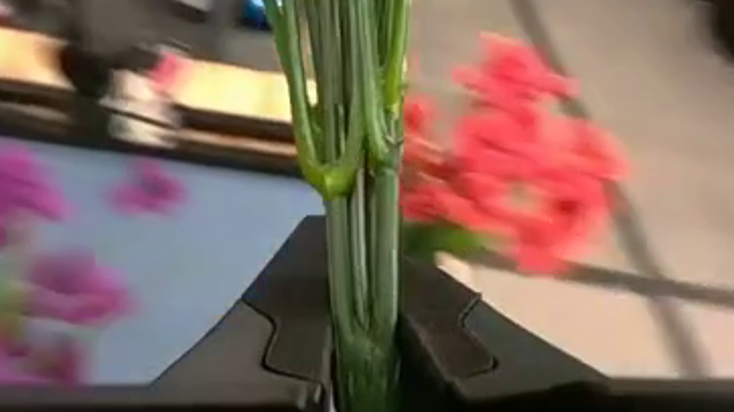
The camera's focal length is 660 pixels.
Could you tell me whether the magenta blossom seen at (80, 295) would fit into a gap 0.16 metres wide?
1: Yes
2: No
1
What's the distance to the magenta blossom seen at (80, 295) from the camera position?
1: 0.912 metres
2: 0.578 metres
2
